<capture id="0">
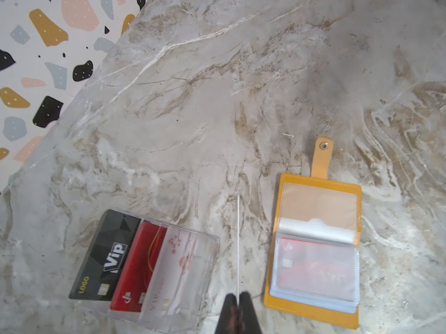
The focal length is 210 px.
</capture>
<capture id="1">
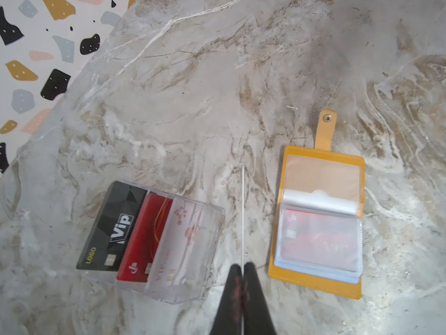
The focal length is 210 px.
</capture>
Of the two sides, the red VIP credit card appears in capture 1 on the left.
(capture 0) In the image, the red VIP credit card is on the left.
